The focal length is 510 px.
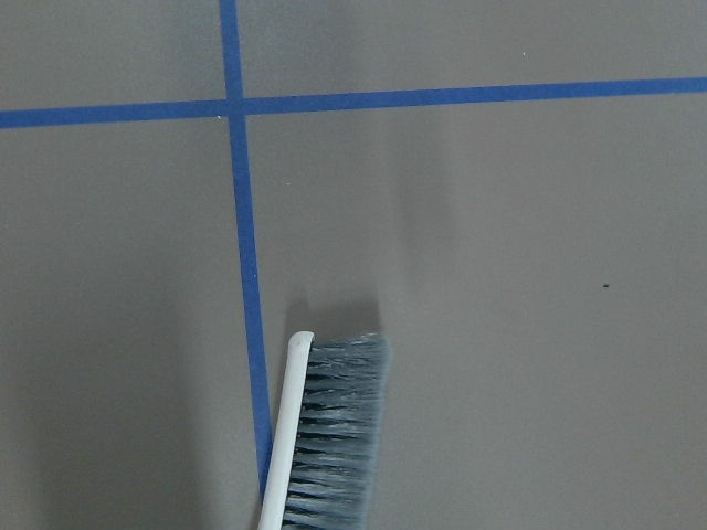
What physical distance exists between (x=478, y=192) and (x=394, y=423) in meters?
0.156

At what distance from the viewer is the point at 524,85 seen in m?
0.332

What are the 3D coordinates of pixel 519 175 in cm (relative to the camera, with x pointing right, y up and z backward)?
(10.7, 5.7, -33.1)

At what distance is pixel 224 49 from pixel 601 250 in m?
0.271

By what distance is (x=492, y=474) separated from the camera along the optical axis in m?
0.326

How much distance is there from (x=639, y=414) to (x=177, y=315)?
30.4 centimetres

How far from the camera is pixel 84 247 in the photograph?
29.7 centimetres

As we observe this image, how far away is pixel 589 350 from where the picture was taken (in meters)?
0.335

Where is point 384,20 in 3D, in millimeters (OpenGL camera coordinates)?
(19, 153, -321)

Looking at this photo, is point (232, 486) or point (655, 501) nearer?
point (232, 486)

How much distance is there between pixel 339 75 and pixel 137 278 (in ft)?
0.569

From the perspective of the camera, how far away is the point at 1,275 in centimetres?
29.1

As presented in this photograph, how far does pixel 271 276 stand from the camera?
0.310 m

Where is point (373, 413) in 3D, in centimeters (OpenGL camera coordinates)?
(1.2, -9.1, -31.0)

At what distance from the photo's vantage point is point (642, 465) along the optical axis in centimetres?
33.8

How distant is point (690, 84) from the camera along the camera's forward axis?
0.347m

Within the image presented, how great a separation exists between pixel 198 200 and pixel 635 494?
0.340m

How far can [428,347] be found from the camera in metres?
0.322

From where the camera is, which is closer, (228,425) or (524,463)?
(228,425)

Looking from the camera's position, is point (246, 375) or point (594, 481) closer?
point (246, 375)

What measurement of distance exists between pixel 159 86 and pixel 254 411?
202 mm
